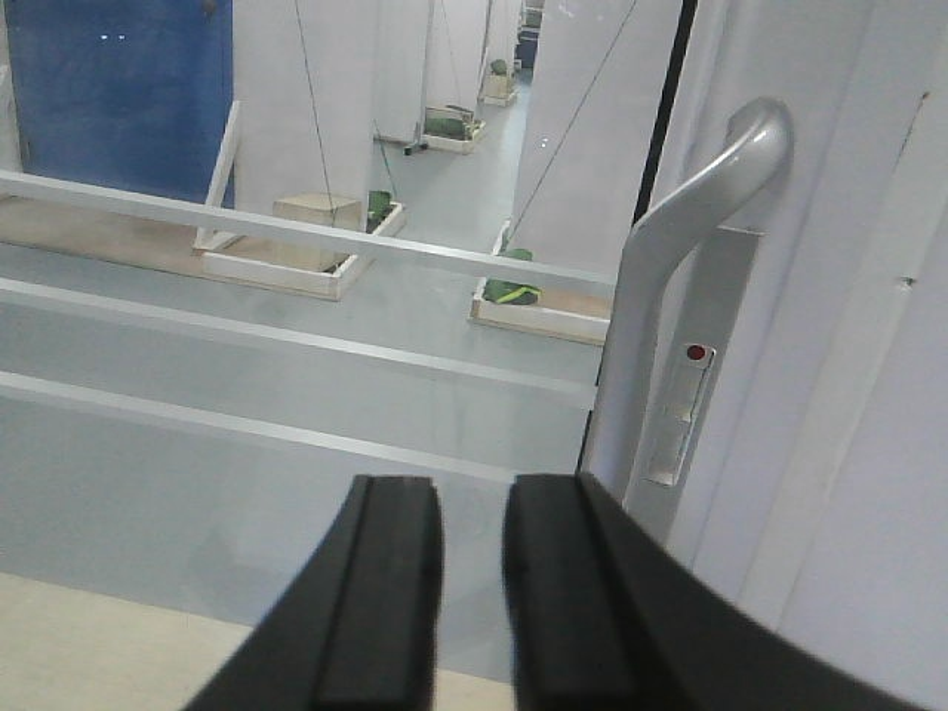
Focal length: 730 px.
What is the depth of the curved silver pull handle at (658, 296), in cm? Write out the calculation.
Actual size ≈ 17.9 cm
Opposite edges: (586, 444), (756, 99)
Apparent size = √((756 − 586)² + (444 − 99)²) = 385 px
Depth = focal length × actual size ÷ apparent size = 730 × 17.9 ÷ 385 = 33.9 cm
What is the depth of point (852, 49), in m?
0.31
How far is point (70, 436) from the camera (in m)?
0.46
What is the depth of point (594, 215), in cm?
38.9
